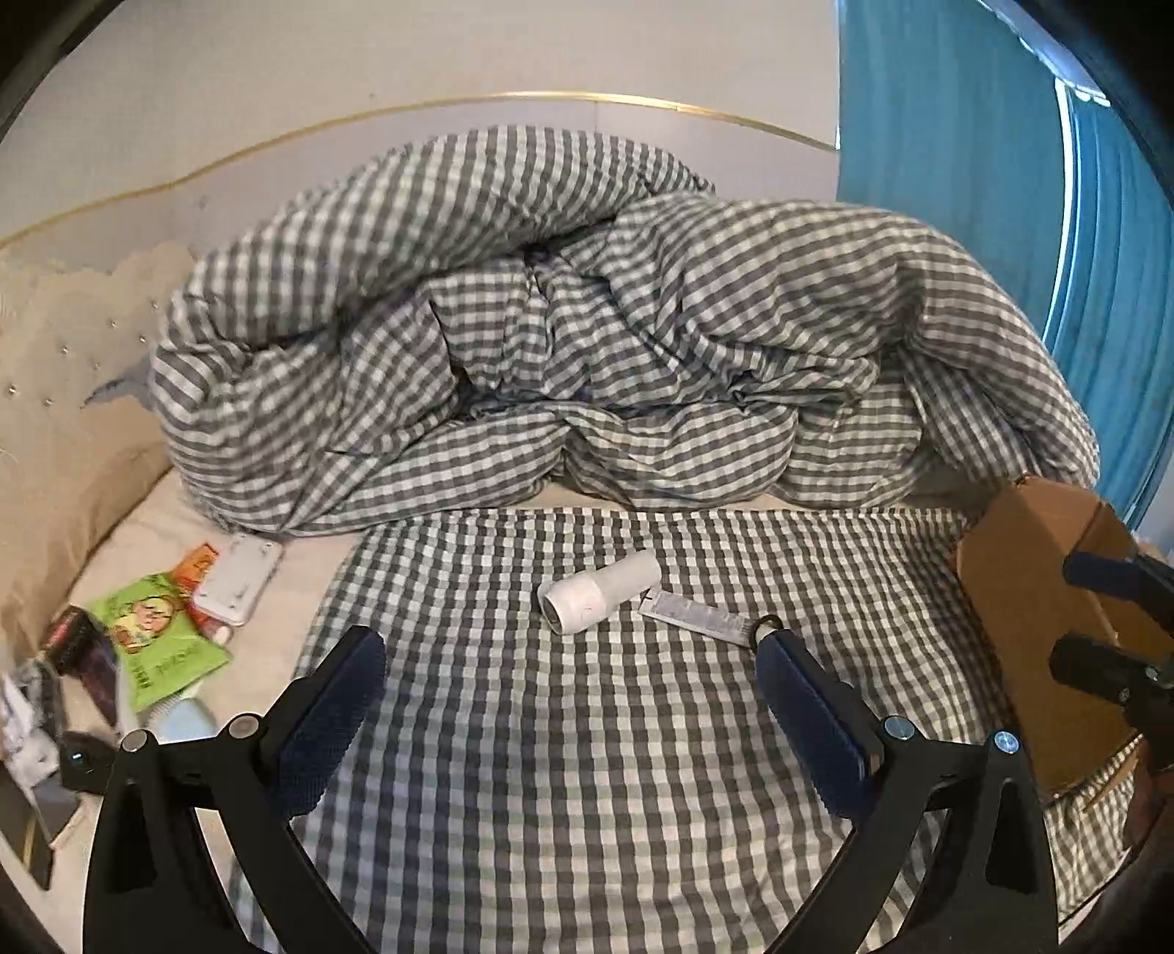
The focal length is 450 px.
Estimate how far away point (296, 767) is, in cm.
6.1
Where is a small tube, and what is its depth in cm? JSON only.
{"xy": [698, 617], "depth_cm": 35.4}
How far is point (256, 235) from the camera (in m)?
0.230
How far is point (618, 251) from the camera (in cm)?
39.4
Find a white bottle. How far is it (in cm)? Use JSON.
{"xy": [599, 596], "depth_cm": 33.7}
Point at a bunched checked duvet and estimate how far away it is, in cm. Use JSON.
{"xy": [588, 331], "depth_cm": 41.0}
